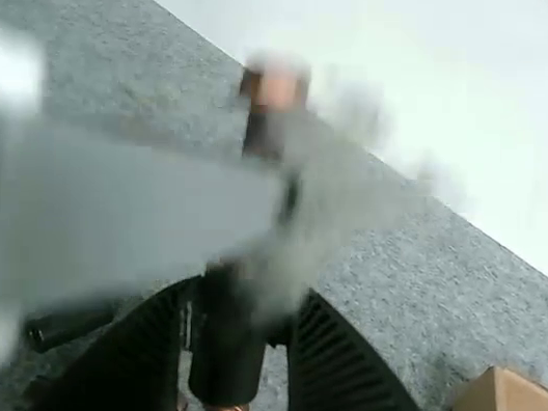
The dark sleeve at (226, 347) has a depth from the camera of 11.7 cm.
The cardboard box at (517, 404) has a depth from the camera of 24.9 cm.
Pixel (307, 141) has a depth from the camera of 10.8 cm.
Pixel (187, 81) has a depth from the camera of 41.9 cm.
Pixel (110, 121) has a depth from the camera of 32.7 cm.
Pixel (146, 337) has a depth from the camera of 9.6 cm.
